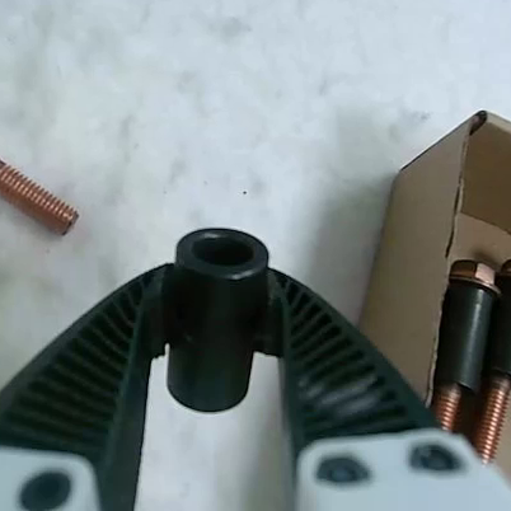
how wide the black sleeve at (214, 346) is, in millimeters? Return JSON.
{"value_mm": 22}
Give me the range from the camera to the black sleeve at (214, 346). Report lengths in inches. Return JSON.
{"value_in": 4.9}
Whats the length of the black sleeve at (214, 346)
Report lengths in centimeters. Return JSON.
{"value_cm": 4.3}
